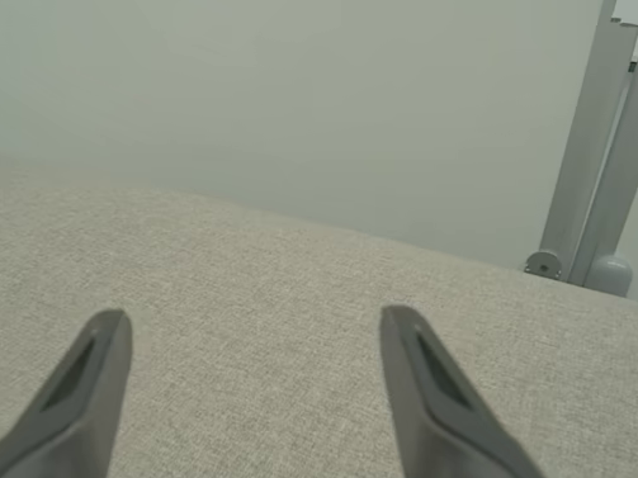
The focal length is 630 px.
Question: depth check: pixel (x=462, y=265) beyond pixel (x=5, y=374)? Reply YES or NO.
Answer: YES

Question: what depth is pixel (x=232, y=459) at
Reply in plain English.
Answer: Estimated at 9.0in.

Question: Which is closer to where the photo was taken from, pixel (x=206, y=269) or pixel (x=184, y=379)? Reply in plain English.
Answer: Should be pixel (x=184, y=379).

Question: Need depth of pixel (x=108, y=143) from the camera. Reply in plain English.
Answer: 35.3in, roughly.

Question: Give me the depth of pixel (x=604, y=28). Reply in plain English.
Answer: About 23.9in.

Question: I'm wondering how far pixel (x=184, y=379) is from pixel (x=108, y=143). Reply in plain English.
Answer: Somewhere around 27.8in.

